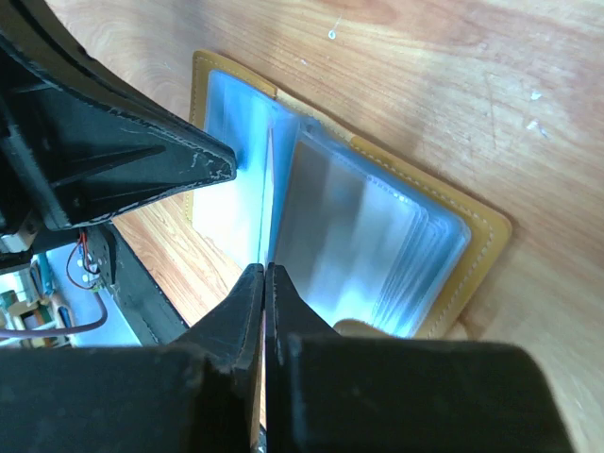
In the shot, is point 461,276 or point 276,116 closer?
point 461,276

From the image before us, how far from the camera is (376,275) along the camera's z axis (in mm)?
154

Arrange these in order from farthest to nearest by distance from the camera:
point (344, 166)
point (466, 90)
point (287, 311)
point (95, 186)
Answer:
point (95, 186) > point (344, 166) > point (466, 90) > point (287, 311)

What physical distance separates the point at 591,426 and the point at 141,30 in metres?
0.276

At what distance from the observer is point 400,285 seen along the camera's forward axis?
0.485 ft

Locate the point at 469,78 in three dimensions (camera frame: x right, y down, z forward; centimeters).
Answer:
(4.5, -4.0, 11.4)

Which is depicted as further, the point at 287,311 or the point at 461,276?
the point at 461,276

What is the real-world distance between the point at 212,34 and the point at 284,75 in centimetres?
5.3

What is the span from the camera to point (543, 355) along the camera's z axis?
12.4 cm

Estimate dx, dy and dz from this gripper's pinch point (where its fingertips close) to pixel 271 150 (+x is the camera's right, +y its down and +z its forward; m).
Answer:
(0.007, -0.049, 0.023)

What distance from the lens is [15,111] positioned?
13.8 centimetres

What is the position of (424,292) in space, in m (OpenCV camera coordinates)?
(0.041, 0.022, 0.142)

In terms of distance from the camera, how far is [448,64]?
117 millimetres

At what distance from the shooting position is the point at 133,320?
424 millimetres

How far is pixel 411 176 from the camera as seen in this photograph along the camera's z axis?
5.30 inches

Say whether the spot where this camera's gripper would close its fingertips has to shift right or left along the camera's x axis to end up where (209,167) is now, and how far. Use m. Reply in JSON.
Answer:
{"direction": "left", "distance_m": 0.023}

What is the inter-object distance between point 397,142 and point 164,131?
3.76 inches

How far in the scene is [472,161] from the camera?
0.121 metres

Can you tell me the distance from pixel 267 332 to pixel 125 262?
356mm

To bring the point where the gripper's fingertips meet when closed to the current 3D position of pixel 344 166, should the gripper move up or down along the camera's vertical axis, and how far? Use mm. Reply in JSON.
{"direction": "up", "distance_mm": 39}

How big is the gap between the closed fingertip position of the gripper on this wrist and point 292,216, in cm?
4.0

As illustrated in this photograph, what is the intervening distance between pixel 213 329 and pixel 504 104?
0.305ft

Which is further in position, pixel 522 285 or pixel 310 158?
pixel 310 158

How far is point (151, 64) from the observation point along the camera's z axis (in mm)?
241

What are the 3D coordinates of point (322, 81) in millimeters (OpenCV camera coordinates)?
(7, -54, 150)

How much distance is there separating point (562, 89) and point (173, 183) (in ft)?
0.489

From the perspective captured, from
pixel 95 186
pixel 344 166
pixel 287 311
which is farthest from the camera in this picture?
pixel 95 186
